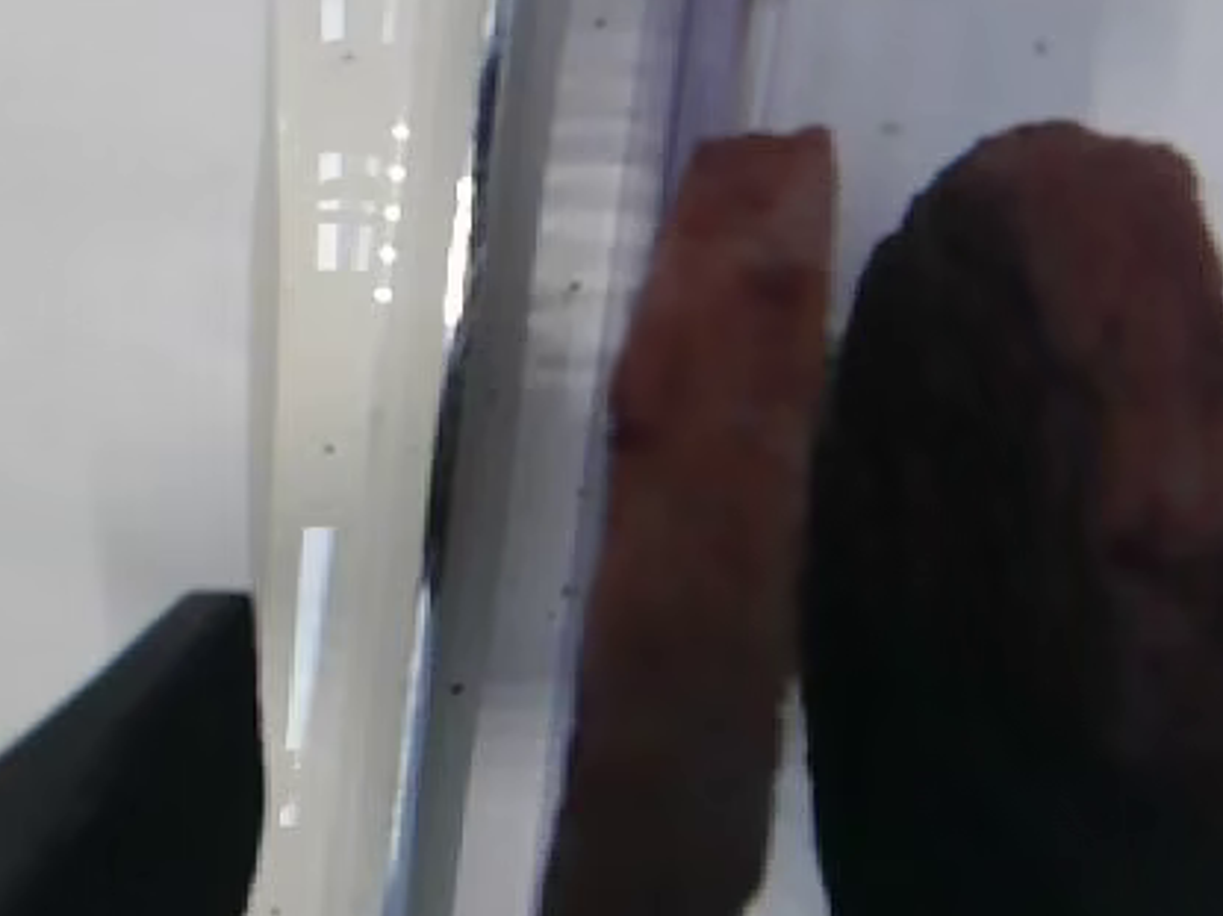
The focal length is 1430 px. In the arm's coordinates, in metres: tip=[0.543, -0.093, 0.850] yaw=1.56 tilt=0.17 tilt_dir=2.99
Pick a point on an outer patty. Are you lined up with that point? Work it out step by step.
Outer patty: at (1068, 528)
Going straight down, the gripper lands at: (539, 686)
Gap right in the image ≈ 0.036 m
Gap up in the image ≈ 0.020 m
Image right, in the arm's axes = (cos(yaw), sin(yaw)) = (cos(1.56), sin(1.56)) = (0.011, 1.000)
Image up, in the arm's axes = (-sin(yaw), cos(yaw)) = (-1.000, 0.011)
Move = gap right × image right + gap up × image up = 0.036 × (0.011, 1.000) + 0.020 × (-1.000, 0.011) = (-0.020, 0.036) m
Target = tip + move = (0.543, -0.093) + (-0.020, 0.036) = (0.523, -0.057) m
Distance to move = √((-0.020)² + 0.036²) = 0.041 m
Lined up (within 0.02 m)? 0.041 ≥ 0.02, so no
